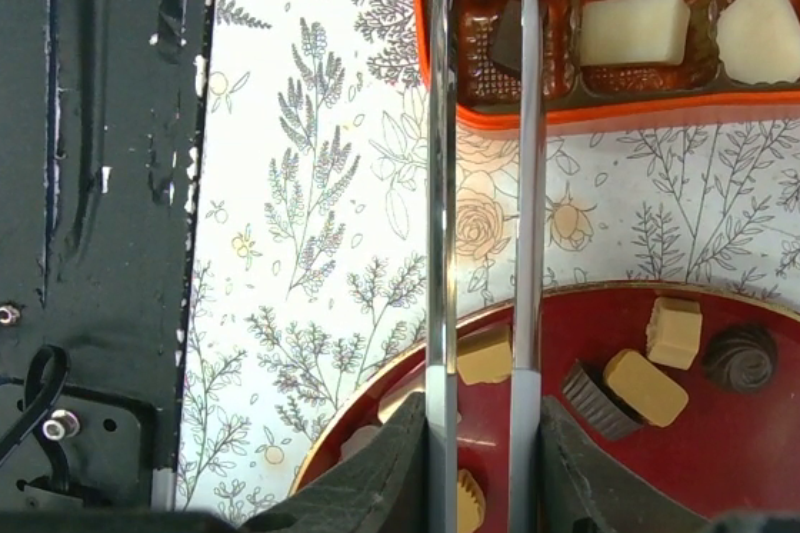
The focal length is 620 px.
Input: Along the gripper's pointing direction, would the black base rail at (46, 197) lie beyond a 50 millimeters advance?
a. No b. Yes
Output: b
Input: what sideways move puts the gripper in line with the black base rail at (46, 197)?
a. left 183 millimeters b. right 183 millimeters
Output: a
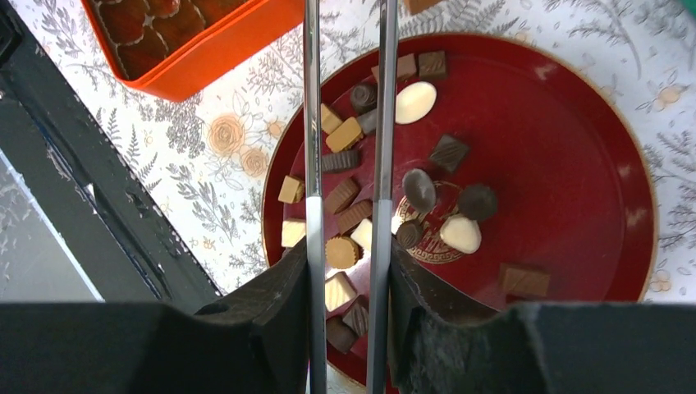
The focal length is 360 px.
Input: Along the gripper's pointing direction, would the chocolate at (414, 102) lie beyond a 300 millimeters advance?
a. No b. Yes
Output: a
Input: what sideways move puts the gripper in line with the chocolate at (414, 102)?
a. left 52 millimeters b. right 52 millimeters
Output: b
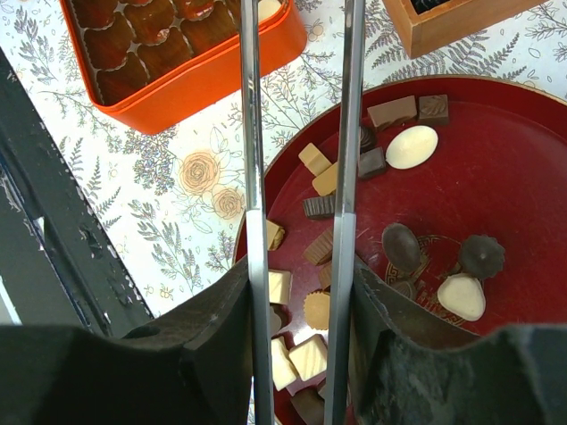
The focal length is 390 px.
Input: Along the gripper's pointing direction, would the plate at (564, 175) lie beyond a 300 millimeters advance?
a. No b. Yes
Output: a
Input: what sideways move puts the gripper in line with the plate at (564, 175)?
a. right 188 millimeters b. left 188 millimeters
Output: a
